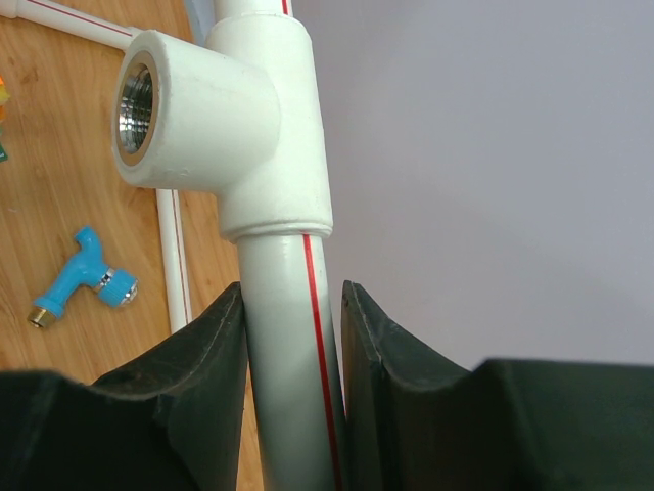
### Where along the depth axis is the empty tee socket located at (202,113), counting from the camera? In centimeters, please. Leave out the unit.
9.6

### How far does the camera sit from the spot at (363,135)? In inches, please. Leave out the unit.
21.2

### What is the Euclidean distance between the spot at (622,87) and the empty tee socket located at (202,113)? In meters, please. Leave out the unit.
0.423

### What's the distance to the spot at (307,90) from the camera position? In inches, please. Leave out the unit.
4.8

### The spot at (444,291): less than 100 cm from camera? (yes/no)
Yes.

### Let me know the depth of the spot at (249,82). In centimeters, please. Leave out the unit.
10.7

